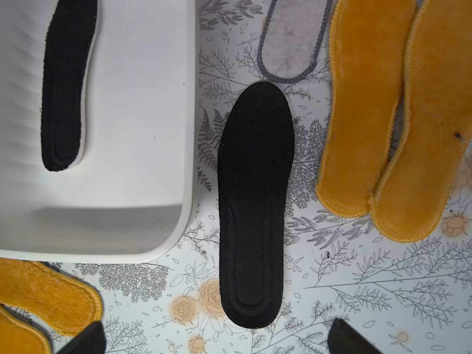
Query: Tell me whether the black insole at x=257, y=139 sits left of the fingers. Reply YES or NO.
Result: NO
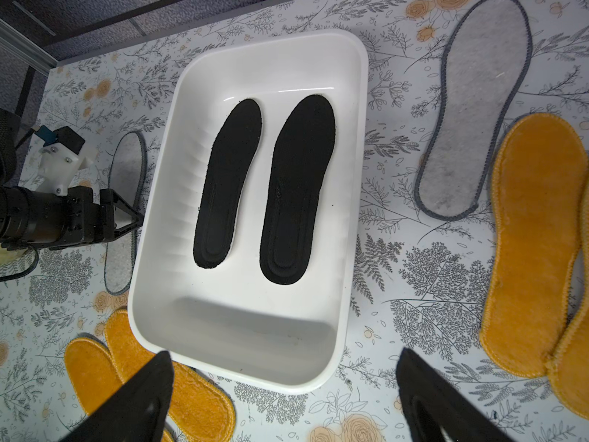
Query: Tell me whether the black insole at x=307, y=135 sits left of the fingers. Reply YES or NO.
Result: NO
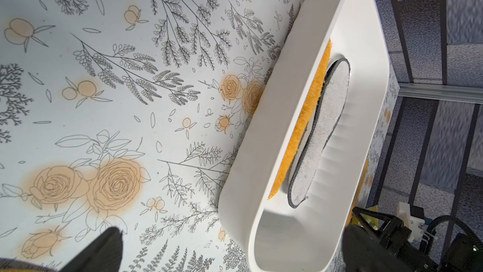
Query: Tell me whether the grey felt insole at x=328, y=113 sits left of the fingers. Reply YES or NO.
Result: NO
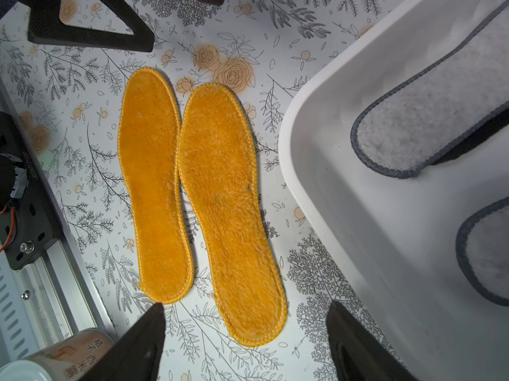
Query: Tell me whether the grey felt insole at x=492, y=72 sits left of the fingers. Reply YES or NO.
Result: NO
